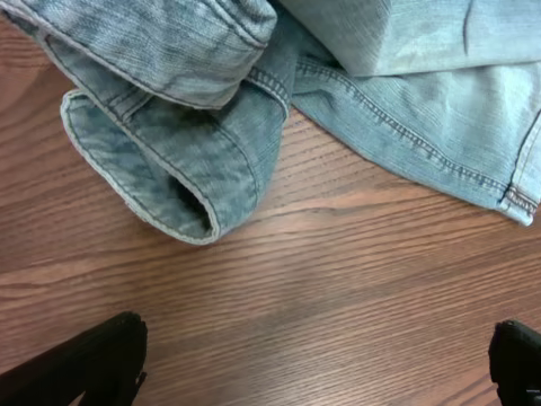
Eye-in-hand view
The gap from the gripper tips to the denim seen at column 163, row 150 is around 0.141 m.
